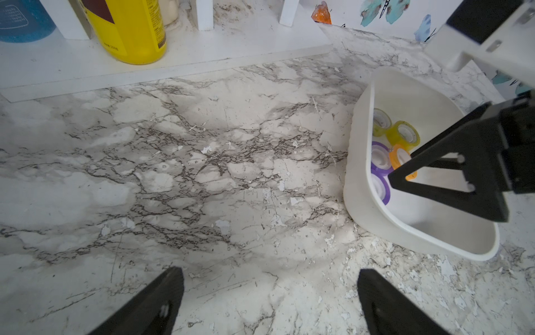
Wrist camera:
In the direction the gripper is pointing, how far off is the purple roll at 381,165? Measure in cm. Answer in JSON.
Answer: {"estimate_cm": 18.1}
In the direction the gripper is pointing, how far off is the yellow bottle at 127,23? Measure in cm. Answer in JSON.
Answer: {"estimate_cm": 17.1}
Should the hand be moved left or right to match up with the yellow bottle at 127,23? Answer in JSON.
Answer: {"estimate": "left"}
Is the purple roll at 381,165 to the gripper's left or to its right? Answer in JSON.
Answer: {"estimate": "right"}
